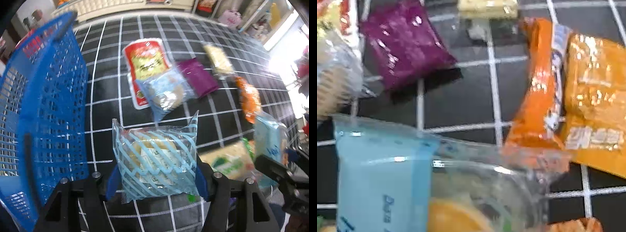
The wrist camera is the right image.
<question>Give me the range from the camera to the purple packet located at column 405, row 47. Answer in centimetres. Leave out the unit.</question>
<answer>22.3</answer>
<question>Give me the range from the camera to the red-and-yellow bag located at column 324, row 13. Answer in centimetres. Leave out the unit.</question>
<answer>25.2</answer>
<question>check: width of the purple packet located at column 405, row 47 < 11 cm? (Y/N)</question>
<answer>Y</answer>
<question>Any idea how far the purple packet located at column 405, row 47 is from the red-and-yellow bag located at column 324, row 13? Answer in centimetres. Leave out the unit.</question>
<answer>9.4</answer>
